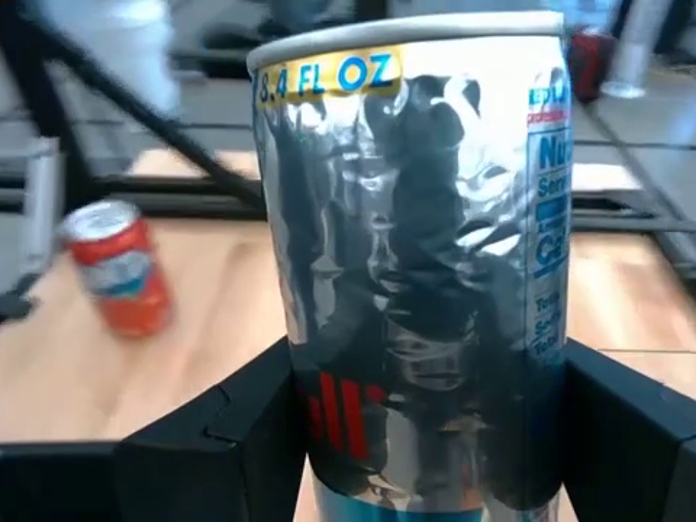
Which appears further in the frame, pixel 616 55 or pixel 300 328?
pixel 616 55

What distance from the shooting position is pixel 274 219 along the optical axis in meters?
0.077

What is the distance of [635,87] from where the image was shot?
3301mm

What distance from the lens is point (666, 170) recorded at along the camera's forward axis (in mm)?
2443

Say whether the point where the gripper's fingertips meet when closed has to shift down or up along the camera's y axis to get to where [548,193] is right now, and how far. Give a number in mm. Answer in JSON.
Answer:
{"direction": "up", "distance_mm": 29}

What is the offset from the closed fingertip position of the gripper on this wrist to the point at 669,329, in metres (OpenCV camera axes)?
(0.319, 0.053, 0.357)

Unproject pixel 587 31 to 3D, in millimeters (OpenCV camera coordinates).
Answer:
(1682, -1611, 3143)

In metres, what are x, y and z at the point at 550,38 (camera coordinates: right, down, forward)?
(0.028, -0.031, 0.062)

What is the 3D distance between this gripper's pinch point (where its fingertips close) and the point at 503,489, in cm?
3.9

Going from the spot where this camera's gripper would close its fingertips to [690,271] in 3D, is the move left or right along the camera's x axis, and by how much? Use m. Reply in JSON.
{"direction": "right", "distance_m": 0.368}

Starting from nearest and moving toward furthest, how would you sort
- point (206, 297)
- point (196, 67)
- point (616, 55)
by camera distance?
point (206, 297), point (196, 67), point (616, 55)

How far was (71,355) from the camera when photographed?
459 millimetres

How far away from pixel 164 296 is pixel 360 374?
0.432 meters

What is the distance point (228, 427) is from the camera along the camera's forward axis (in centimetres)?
6.3

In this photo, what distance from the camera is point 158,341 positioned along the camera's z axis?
47.0 cm

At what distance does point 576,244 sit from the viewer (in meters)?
0.575

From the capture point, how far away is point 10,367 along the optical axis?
1.477ft

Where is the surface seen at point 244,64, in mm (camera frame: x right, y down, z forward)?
(-205, -393, 958)

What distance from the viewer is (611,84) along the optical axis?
333.2 cm

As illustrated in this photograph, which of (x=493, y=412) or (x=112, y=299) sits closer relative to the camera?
(x=493, y=412)

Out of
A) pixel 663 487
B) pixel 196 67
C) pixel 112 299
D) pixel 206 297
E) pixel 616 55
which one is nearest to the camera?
pixel 663 487

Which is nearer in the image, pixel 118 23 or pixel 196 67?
pixel 196 67

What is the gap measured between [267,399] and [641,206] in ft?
2.223

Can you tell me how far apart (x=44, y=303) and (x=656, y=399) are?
57.4 cm

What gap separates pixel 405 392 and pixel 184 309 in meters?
0.468

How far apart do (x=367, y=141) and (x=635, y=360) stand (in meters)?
0.418

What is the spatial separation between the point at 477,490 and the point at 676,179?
292.9 cm
